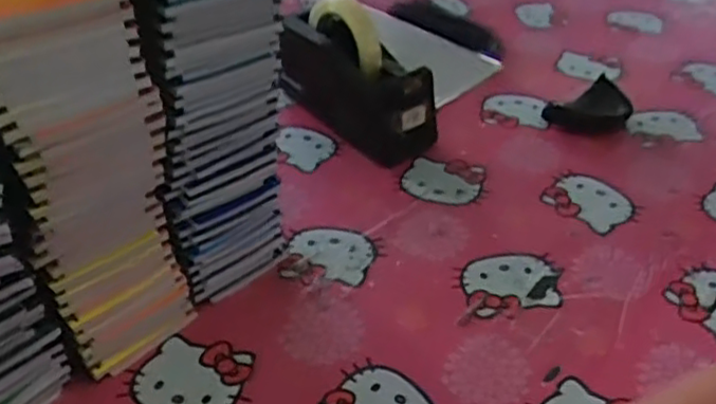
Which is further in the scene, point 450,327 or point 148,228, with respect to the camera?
point 450,327

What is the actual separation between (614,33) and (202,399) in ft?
2.460

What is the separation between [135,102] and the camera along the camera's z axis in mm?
432

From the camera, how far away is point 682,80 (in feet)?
2.873

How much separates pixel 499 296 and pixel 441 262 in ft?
0.202

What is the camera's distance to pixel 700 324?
58.3cm

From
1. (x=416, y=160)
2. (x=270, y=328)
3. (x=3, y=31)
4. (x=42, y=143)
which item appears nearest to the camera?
(x=3, y=31)

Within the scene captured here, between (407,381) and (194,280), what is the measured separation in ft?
0.600

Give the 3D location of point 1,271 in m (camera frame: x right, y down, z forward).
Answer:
(-0.213, 0.041, 0.420)

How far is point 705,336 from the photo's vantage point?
1.881 feet

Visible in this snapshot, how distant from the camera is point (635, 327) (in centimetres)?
57.7

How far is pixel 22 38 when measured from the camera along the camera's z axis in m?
0.371

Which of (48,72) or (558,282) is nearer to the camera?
(48,72)

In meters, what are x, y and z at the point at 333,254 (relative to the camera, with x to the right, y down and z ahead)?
(-0.022, 0.046, 0.629)

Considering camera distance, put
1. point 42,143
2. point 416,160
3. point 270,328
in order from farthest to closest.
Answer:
1. point 416,160
2. point 270,328
3. point 42,143

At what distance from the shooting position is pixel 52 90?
0.394 meters

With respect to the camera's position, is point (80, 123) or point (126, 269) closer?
point (80, 123)

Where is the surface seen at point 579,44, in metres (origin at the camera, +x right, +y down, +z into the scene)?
(0.300, -0.213, 0.964)

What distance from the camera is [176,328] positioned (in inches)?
21.96

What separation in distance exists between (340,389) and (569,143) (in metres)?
0.386

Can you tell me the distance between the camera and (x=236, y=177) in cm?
54.6

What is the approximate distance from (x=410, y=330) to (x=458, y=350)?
4.1cm

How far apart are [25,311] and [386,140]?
0.391 meters
